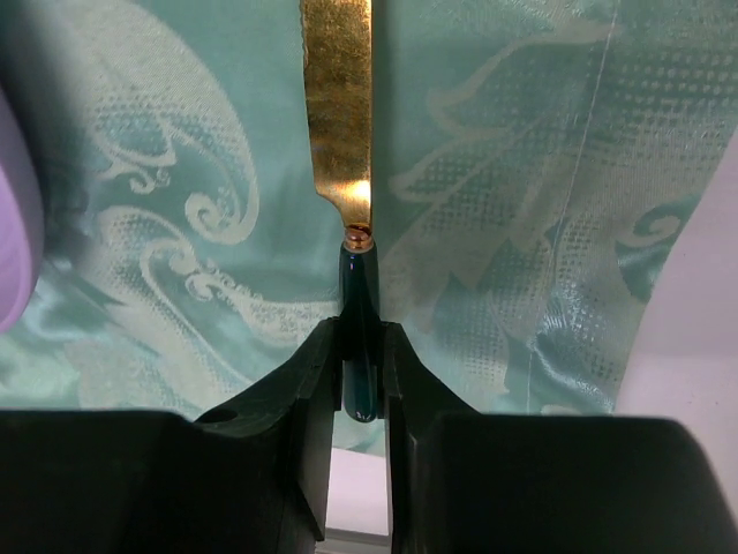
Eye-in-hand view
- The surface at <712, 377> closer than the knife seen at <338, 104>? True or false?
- false
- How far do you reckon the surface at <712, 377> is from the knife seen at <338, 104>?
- Roughly 0.159 meters.
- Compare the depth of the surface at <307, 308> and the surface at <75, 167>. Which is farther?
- The surface at <307, 308> is farther.
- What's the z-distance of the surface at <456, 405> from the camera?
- Its depth is about 0.081 meters.
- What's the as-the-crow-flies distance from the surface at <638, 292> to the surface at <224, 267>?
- That's roughly 0.129 meters.
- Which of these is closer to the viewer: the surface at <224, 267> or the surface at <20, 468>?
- The surface at <20, 468> is closer.
